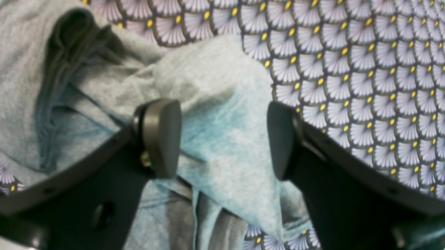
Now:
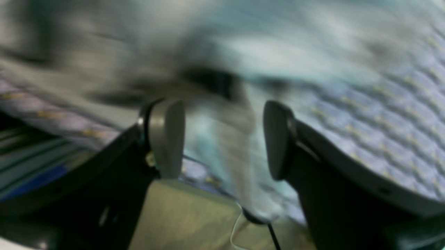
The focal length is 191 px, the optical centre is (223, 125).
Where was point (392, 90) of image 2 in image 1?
[311, 233]
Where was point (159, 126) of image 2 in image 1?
moved
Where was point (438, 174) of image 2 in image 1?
out of view
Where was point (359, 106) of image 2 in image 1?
[287, 241]
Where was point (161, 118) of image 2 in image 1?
moved
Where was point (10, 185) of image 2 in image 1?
out of view
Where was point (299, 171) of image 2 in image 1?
on the gripper
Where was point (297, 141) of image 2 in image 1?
on the gripper
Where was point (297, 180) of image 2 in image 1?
on the gripper
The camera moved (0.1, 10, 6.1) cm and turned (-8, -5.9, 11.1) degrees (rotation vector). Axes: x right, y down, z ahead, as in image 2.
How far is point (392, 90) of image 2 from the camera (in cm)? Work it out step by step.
Match in image 1: (311, 233)
Lens distortion: small
With the camera's turn undone = (311, 233) rotated by (8, 5.9, -11.1) degrees = (347, 185)
Disparity in y = 185 - 90 = 95 px
Pixels from centre = 185 - 125 = 60 px
Depth = (focal length * move down - pixels from centre * move ahead) / disparity = (191 * 10 - 60 * 6.1) / 95 = (1910 - 366) / 95 = 1544 / 95 = 16.3 cm
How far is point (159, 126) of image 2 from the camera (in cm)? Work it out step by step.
Match in image 1: it moved, so can't triangulate
Estimated depth: about 8.2 cm
